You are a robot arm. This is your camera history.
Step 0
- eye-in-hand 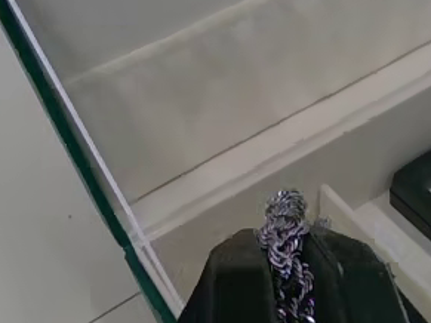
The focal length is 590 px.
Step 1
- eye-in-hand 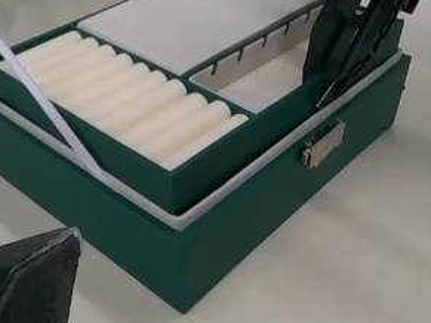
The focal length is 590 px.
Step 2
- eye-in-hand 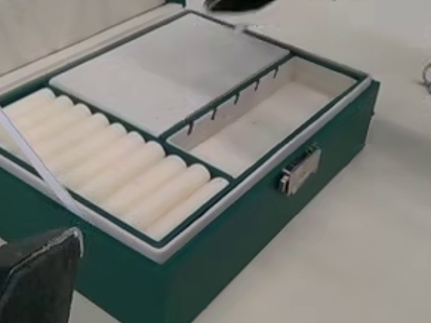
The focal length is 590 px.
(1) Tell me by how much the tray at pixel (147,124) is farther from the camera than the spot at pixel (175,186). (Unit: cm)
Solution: 4.9
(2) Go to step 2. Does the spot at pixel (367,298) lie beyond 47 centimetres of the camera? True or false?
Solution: False.
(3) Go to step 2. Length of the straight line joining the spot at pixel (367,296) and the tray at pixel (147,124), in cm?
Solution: 16.3
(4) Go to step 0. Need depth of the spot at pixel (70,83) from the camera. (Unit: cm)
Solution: 19.8
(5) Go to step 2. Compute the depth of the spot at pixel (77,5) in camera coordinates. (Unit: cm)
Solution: 42.8
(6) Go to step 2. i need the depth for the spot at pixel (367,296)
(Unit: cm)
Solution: 31.1
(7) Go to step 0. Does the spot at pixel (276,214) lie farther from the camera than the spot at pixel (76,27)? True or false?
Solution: False.
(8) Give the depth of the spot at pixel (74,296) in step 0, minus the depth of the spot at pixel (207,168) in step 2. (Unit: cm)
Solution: -5.2
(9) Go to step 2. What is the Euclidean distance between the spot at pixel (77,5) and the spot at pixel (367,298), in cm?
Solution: 28.6
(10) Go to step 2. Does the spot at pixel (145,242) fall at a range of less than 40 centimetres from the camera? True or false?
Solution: True.
